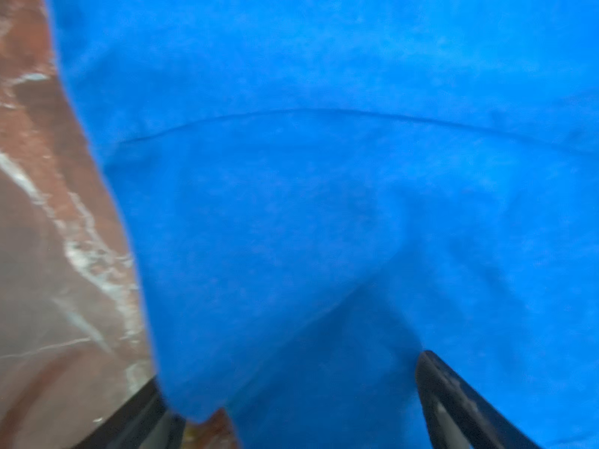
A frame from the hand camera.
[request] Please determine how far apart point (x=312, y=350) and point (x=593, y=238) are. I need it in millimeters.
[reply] 108 mm.
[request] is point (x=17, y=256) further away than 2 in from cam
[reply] Yes.
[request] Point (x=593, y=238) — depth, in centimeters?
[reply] 8.7 cm.
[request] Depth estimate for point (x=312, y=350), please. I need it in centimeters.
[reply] 9.7 cm.
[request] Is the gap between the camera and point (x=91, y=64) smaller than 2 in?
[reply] No.
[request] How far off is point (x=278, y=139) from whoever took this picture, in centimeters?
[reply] 9.2 cm.
